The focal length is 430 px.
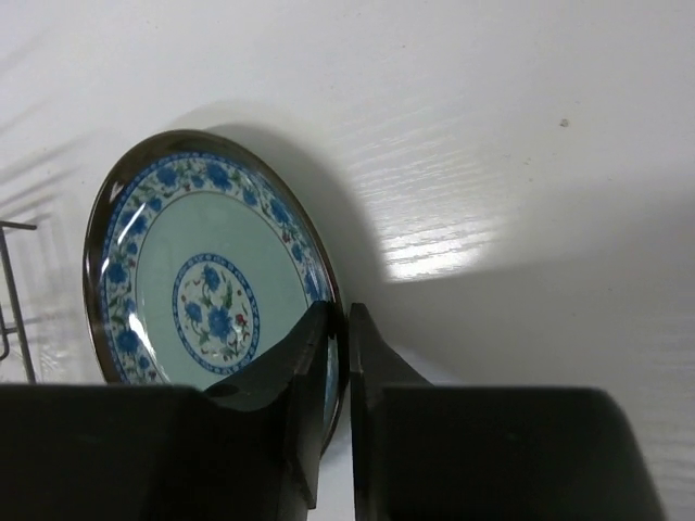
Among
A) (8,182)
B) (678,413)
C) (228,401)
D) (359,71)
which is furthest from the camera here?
(8,182)

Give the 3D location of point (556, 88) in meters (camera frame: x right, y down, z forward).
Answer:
(0.053, -0.045, 0.112)

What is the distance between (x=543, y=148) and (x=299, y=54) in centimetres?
9.0

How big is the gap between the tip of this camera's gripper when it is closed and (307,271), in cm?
2.0

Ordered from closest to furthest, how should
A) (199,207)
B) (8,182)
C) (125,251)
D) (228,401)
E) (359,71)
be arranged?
(228,401)
(359,71)
(199,207)
(125,251)
(8,182)

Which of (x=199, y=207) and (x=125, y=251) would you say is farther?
(x=125, y=251)

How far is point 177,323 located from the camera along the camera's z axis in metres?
0.198

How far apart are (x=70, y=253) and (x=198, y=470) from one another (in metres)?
0.259

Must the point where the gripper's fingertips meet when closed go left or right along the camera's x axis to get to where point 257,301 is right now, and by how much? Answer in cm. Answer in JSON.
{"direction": "left", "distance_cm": 3.4}

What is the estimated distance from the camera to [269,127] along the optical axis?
161 mm

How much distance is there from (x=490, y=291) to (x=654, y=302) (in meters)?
0.041

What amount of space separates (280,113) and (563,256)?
0.108 meters

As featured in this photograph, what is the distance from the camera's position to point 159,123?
0.192 m

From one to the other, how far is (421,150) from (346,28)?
0.159 ft

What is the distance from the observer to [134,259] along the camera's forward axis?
20.2 centimetres

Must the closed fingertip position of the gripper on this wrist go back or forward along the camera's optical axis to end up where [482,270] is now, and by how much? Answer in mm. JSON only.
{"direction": "back", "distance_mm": 21}

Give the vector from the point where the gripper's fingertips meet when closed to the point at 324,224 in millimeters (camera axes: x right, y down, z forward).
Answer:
(-6, -31, 5)

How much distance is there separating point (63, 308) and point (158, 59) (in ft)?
0.540

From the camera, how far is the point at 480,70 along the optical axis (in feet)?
0.395

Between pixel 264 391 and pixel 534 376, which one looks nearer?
pixel 264 391

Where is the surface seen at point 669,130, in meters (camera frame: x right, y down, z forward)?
(0.075, -0.030, 0.101)

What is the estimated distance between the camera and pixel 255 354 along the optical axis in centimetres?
17.8

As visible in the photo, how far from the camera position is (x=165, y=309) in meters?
0.200

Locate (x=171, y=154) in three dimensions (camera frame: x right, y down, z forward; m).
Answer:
(-0.076, -0.042, 0.174)

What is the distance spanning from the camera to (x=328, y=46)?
0.144m

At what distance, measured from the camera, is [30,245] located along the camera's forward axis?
26.4 centimetres

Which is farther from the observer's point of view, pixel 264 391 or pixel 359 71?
pixel 359 71
